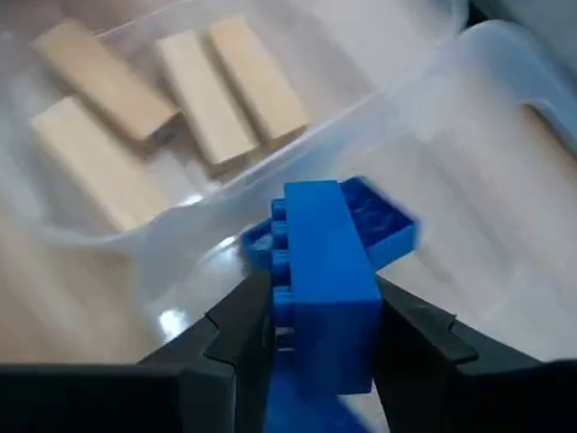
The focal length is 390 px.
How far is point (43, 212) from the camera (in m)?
0.190
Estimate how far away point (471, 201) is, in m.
0.240
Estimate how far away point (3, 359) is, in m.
0.170
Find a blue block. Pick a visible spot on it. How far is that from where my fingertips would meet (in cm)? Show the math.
Where the fingertips would meet: at (320, 284), depth ~ 10.9 cm
Blue block: at (323, 270), depth ~ 9.1 cm
Ahead = object depth - fingertip depth = 9.1 - 10.9 = -1.8 cm
Right of the fingertips ~ -0.1 cm
Down from the fingertips ~ -0.6 cm
Straight-line distance = sqrt(ahead**2 + right**2 + down**2) = sqrt((-1.8)**2 + (-0.1)**2 + (-0.6)**2) = 1.9 cm
